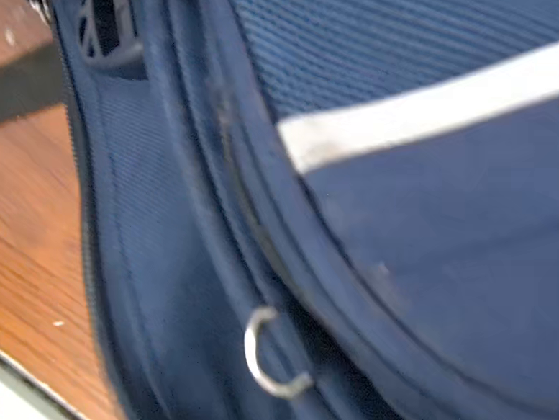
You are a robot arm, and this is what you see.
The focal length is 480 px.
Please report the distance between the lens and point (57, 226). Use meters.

0.212 m

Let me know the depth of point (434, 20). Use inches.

3.6 in

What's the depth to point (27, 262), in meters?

0.212 m

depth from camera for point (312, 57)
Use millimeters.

94 mm

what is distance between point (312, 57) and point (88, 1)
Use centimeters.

6.6 cm

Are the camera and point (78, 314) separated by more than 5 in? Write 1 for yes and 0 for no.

1

